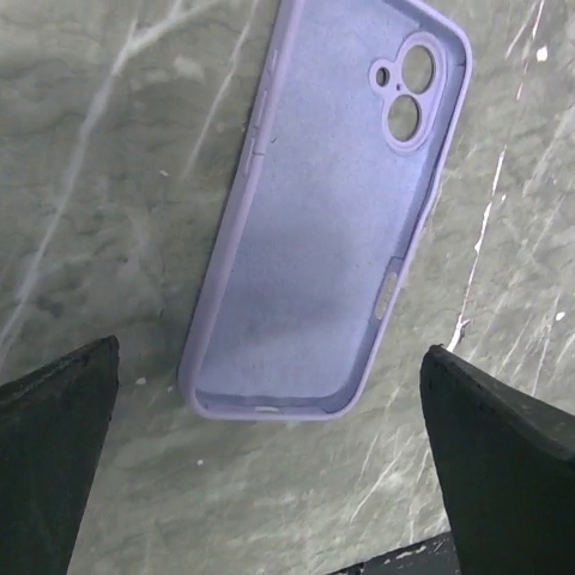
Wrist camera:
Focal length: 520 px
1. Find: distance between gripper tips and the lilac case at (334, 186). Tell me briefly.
approx 6.6cm
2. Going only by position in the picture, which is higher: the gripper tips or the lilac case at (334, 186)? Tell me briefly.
The lilac case at (334, 186) is higher in the picture.
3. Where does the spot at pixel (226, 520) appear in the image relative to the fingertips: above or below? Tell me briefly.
In the image, the spot at pixel (226, 520) is below the fingertips.
